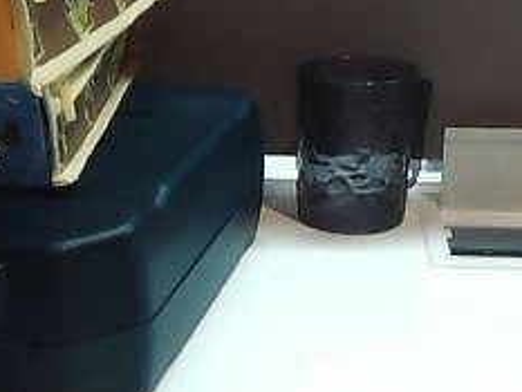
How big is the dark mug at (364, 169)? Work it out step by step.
Real size ≈ 11.7 cm
Edges: (364, 57), (364, 231)
Apparent size = 231 - 57 = 174 px
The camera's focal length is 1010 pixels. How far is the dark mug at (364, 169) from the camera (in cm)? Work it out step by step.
Depth = focal length × real size / apparent size = 1010 × 11.7 / 174 = 67.9 cm
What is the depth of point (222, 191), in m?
0.55
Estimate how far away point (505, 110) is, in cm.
70.4
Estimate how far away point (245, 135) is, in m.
0.59
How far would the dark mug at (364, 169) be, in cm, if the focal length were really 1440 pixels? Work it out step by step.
Depth = focal length × real size / apparent size = 1440 × 11.7 / 174 = 96.8 cm
